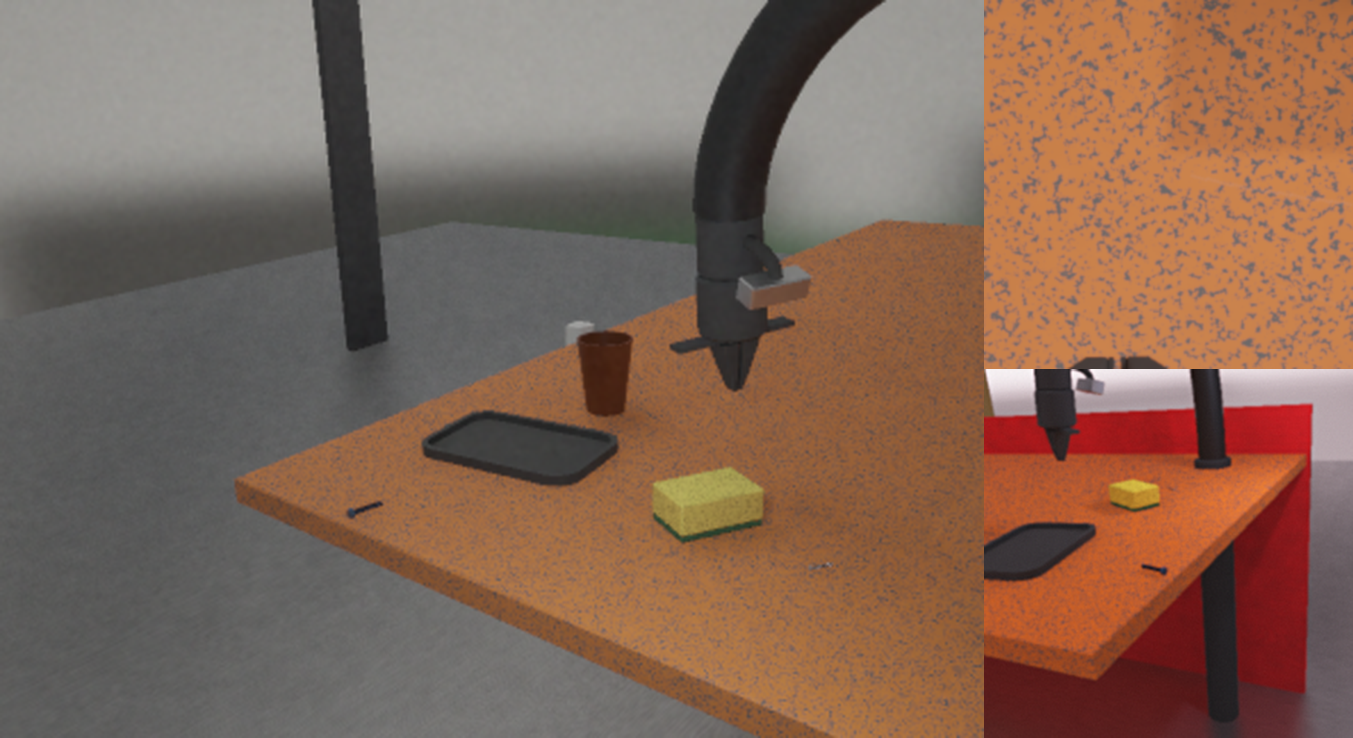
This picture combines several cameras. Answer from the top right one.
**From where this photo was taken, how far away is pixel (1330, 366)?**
Approximately 22.1 centimeters.

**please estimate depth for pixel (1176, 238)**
It's 21.0 centimeters away.

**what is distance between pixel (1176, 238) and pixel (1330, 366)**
approx 6.4 centimeters

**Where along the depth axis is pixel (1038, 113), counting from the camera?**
Approximately 20.0 centimeters.

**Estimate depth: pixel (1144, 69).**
Depth: 19.7 centimeters.

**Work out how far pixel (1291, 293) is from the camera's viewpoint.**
Looks like 21.4 centimeters.

